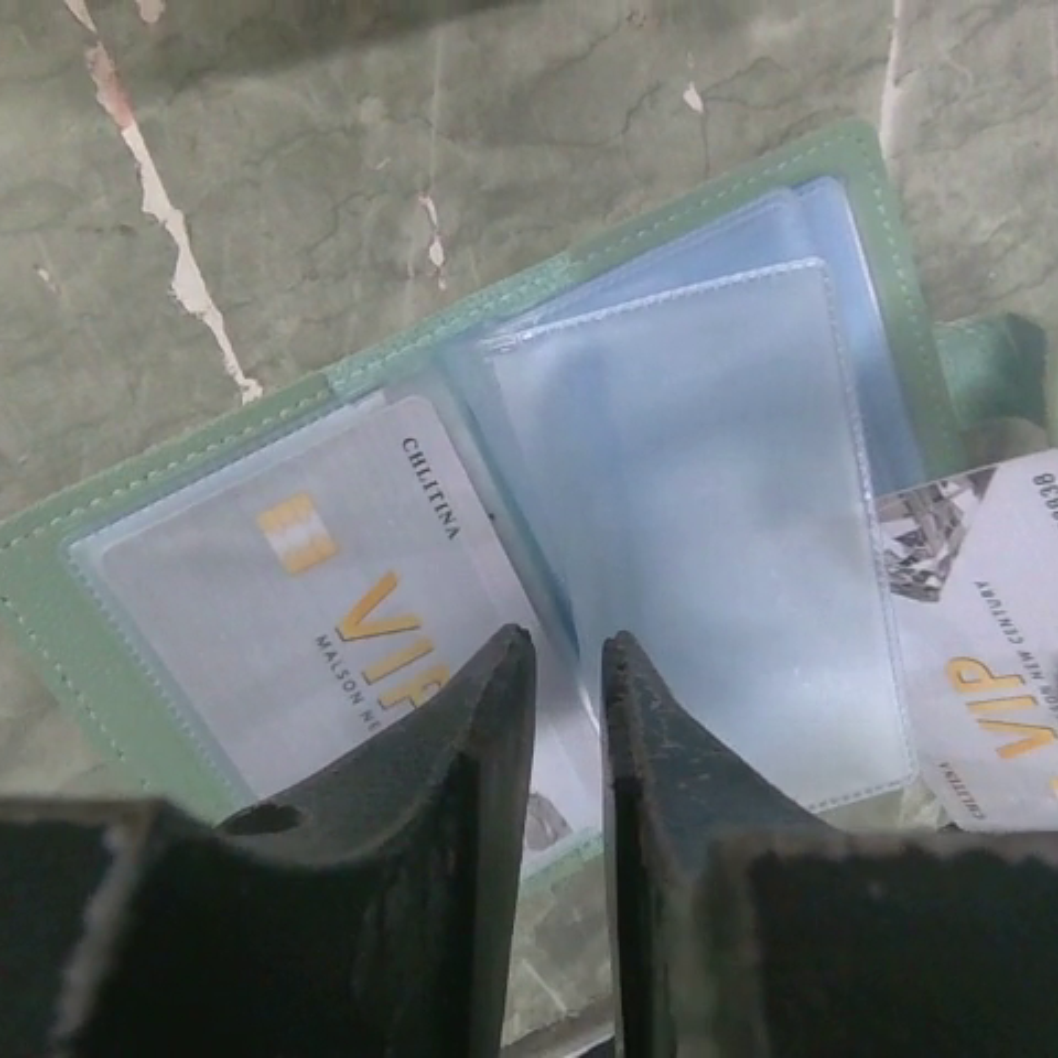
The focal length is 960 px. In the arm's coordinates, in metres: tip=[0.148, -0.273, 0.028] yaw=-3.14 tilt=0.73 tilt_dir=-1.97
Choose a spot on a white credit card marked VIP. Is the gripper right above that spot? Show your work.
White credit card marked VIP: pixel (1015, 583)
Spot straight below the gripper: (542, 619)
Gap right in the picture ≈ 0.066 m
Gap up in the picture ≈ 0.011 m
Picture right, in the arm's axes = (cos(yaw), sin(yaw)) = (cos(-3.14), sin(-3.14)) = (-1.000, -0.002)
Picture up, in the arm's axes = (-sin(yaw), cos(yaw)) = (0.002, -1.000)
Move = gap right * picture right + gap up * picture up = 0.066 * (-1.000, -0.002) + 0.011 * (0.002, -1.000) = (-0.066, -0.011) m
Goal = tip + move = (0.148, -0.273) + (-0.066, -0.011) = (0.082, -0.284) m
Distance to move = sqrt((-0.066)^2 + (-0.011)^2) = 0.067 m
Lined up (within 0.02 m)? 0.067 >= 0.02, so no
